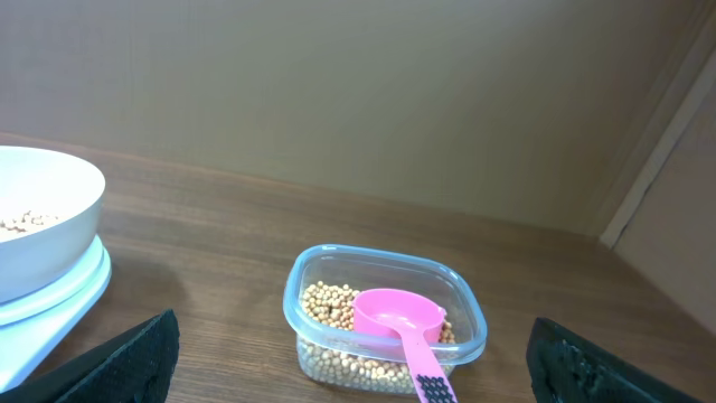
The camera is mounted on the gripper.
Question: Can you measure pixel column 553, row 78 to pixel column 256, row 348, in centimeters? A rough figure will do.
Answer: 58 cm.

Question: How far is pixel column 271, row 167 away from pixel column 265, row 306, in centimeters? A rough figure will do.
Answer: 31 cm.

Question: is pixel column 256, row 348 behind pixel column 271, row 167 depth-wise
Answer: No.

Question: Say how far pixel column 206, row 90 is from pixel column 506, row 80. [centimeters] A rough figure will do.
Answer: 47 cm.

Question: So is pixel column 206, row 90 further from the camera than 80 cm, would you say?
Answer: No.

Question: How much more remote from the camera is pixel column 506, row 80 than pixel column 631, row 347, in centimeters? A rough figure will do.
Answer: 16 cm.

